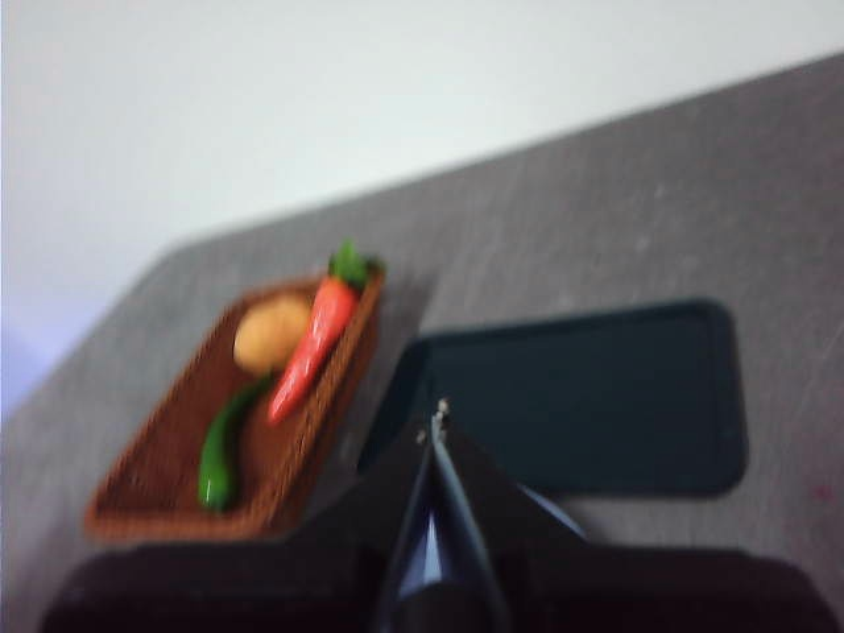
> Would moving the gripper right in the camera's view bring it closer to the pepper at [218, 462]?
no
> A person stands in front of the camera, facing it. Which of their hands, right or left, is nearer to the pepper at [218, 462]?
right
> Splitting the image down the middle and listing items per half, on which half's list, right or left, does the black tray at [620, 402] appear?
right
